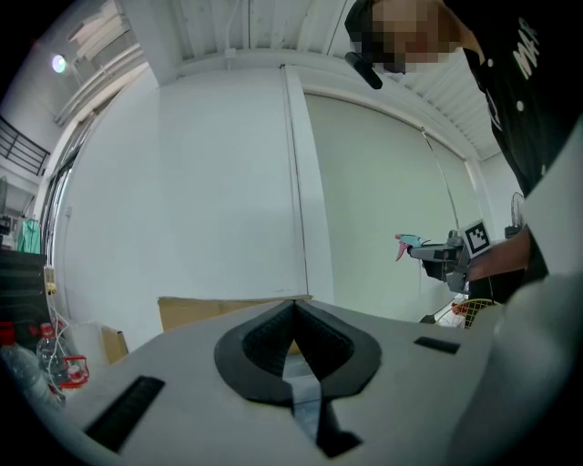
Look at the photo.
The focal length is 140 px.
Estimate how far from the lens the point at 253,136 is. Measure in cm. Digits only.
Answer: 57.6
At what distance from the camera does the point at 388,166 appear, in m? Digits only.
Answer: 0.888
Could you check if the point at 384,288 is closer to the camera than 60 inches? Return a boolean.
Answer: True
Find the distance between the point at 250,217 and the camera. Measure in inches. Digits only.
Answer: 20.0
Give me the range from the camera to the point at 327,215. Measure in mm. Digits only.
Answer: 749
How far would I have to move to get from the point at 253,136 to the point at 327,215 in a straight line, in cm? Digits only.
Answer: 56.0
